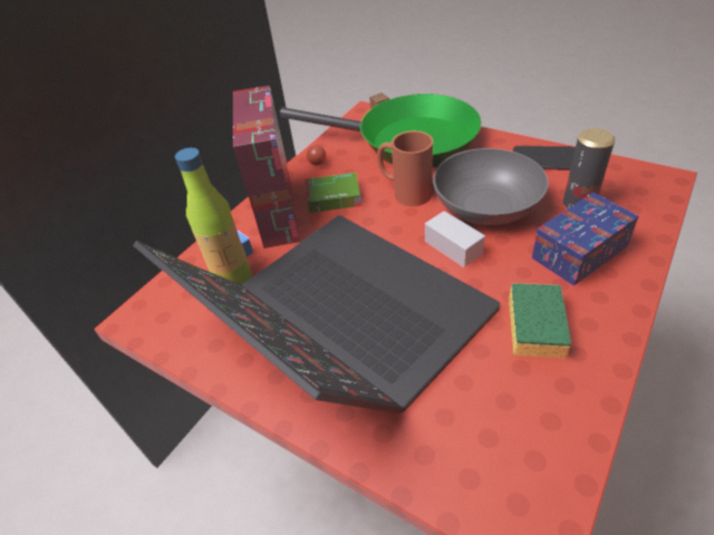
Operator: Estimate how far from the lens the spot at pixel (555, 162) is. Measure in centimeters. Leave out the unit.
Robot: 96.1
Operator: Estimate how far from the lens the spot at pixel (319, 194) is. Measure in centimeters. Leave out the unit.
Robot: 92.6
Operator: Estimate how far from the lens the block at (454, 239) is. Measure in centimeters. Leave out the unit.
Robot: 79.2
